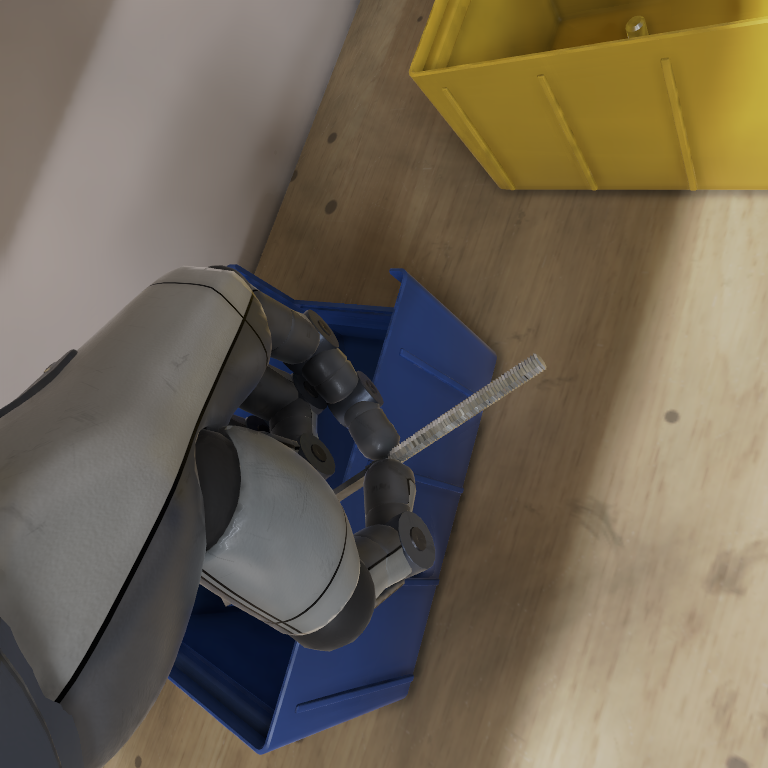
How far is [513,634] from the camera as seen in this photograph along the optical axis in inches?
12.69

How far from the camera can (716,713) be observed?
262 millimetres

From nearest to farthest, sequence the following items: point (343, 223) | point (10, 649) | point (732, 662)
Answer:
point (10, 649), point (732, 662), point (343, 223)

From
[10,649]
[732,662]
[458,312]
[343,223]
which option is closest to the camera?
[10,649]

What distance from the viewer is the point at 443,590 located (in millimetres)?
353

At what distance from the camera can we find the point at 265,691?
0.303 meters

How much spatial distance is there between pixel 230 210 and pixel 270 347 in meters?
0.443

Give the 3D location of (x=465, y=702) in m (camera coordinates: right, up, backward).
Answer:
(0.048, -0.186, -0.327)

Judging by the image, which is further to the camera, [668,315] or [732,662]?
[668,315]

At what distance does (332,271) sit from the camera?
0.492 meters

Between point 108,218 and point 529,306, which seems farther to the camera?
point 108,218

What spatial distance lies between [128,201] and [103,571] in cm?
45.6

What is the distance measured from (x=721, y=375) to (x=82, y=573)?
0.318 m

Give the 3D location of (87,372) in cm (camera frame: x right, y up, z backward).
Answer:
(-5.0, 0.2, -9.4)

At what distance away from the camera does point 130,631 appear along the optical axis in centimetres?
7.1

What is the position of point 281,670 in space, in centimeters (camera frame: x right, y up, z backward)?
(-6.1, -17.1, -33.4)

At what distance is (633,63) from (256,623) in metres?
0.403

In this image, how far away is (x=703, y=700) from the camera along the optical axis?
0.266 m

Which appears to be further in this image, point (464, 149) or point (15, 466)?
point (464, 149)

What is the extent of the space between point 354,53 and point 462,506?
46.4 centimetres

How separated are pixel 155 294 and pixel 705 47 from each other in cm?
24.6

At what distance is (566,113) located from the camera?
303 millimetres

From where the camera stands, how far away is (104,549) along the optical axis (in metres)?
0.072
